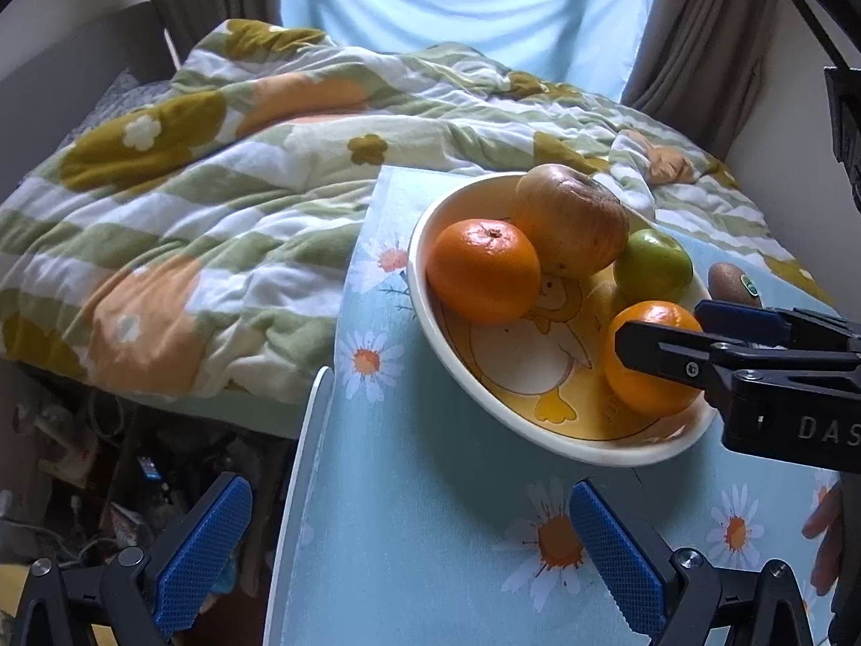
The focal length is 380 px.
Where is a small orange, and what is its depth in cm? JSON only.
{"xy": [481, 265], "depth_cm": 16.3}
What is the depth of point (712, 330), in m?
0.152
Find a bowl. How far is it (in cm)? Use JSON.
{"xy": [532, 371], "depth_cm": 18.7}
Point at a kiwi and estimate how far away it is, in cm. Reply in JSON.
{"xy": [730, 285], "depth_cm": 21.0}
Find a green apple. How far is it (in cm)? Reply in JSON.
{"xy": [652, 269], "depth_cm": 17.9}
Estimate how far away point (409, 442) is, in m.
0.172
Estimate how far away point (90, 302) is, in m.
0.410
